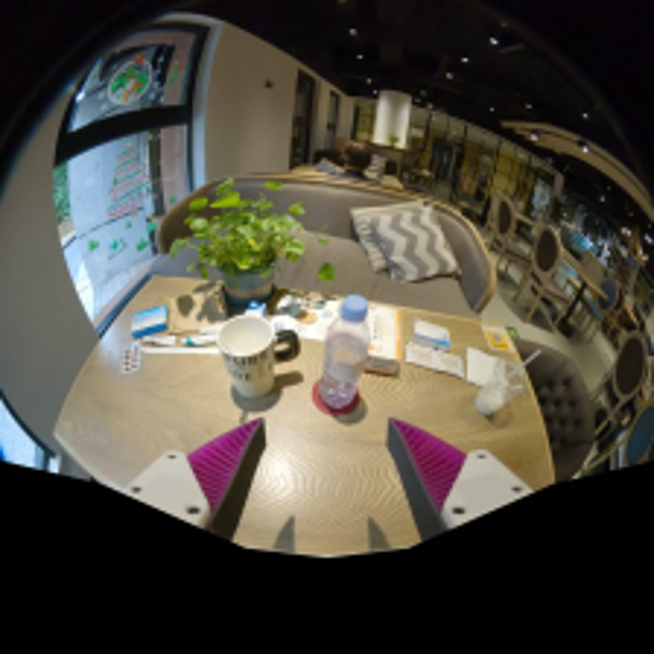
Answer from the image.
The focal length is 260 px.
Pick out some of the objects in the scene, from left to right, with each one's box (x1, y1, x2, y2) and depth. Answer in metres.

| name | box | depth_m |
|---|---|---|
| pill blister pack | [120, 342, 140, 374] | 0.445 |
| blue and white box | [131, 304, 169, 339] | 0.504 |
| gray sofa | [152, 175, 496, 318] | 1.252 |
| green potted plant | [169, 178, 307, 304] | 0.482 |
| white mug | [219, 315, 301, 397] | 0.423 |
| blue and white box | [245, 301, 266, 318] | 0.560 |
| book | [274, 295, 403, 359] | 0.620 |
| clear plastic bottle | [318, 295, 371, 409] | 0.337 |
| gray chevron pillow | [350, 201, 423, 272] | 1.313 |
| gray chevron pillow | [371, 207, 461, 280] | 1.196 |
| blue and white box | [415, 321, 450, 350] | 0.580 |
| clear plastic cup | [476, 359, 526, 415] | 0.406 |

